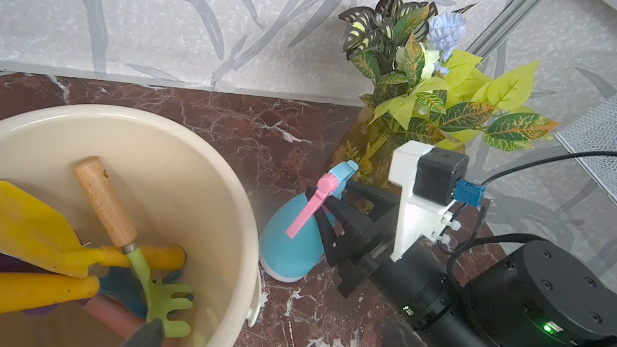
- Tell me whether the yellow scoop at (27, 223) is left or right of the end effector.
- Left for the yellow scoop at (27, 223).
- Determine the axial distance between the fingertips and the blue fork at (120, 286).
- Approx. 14.3cm.
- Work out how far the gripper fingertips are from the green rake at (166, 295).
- The green rake at (166, 295) is 26.3cm away.
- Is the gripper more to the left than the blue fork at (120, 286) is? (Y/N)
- N
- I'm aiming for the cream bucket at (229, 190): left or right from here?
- Left, as far as I can tell.
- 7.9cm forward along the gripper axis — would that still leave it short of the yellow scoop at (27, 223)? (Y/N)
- Y
